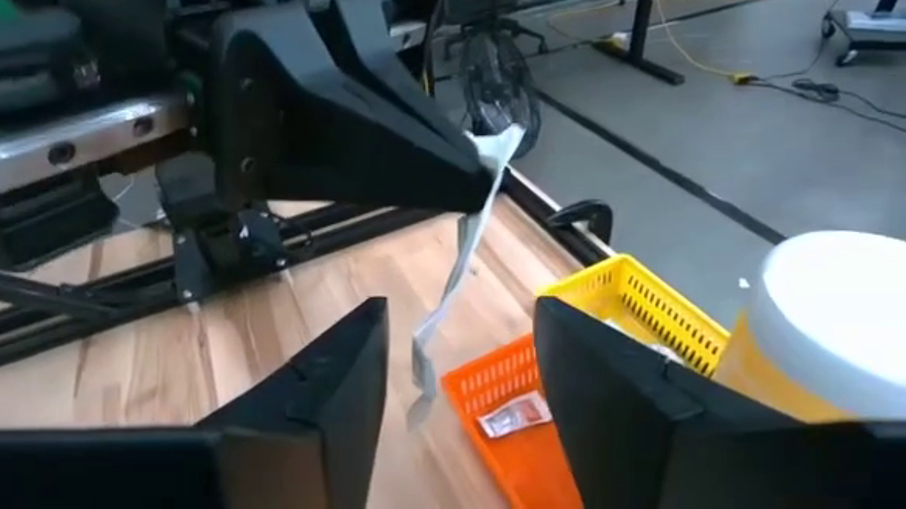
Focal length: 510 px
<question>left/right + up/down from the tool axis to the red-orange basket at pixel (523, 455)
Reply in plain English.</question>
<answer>To center the red-orange basket at pixel (523, 455) on the tool axis, the gripper moves 7.3 centimeters to the right and 25.8 centimeters down.</answer>
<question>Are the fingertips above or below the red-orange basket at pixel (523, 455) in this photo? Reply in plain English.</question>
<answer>In the photo, the fingertips are above the red-orange basket at pixel (523, 455).</answer>
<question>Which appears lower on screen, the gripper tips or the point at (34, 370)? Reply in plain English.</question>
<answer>The point at (34, 370) is lower in the frame.</answer>
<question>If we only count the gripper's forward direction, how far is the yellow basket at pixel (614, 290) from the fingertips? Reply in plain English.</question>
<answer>Ignoring sideways offset, the yellow basket at pixel (614, 290) is ahead of the fingertips along the tool axis by 35.9 centimeters.</answer>
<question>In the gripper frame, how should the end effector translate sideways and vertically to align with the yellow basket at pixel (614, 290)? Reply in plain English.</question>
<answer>In the end effector's frame, pointing the fingers straight at the yellow basket at pixel (614, 290) calls for a shift of 18.5 centimeters to the right and 18.2 centimeters down.</answer>
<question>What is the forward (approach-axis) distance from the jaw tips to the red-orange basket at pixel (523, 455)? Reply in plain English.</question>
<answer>To be level with the red-orange basket at pixel (523, 455), the gripper must still advance 22.0 centimeters.</answer>
